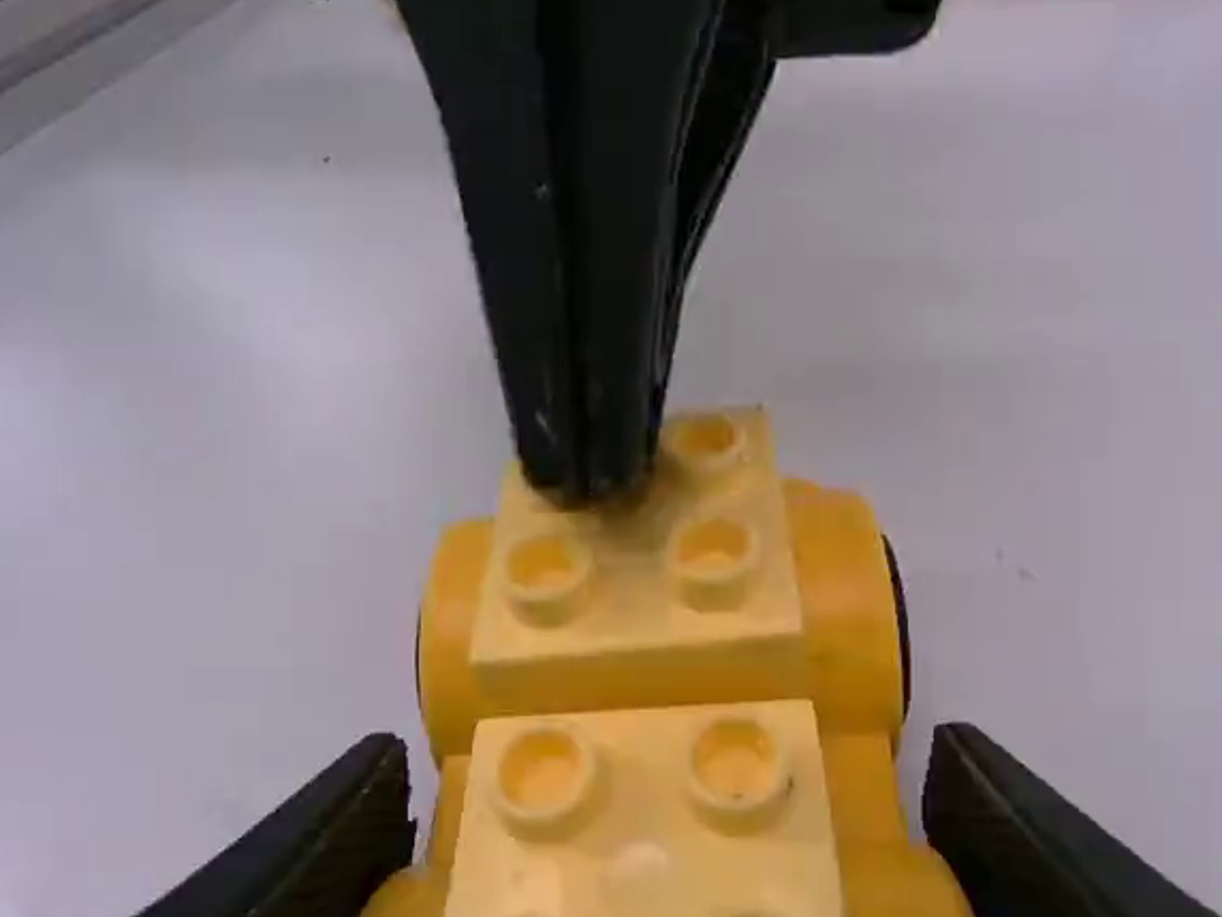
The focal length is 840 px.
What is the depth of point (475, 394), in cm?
18.1
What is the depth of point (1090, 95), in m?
0.260
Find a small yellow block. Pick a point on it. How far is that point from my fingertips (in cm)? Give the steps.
Where the fingertips would meet: pixel (677, 778), depth ≈ 9.5 cm
Small yellow block: pixel (656, 841), depth ≈ 7.1 cm
Forward = object depth − fingertip depth = 7.1 − 9.5 = -2.4 cm
Right of the fingertips ≈ -0.2 cm
Down from the fingertips ≈ -0.4 cm
Total distance = √(forward² + right² + down²) = √((-2.4)² + (-0.2)² + (-0.4)²) = 2.4 cm
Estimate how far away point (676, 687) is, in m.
0.081
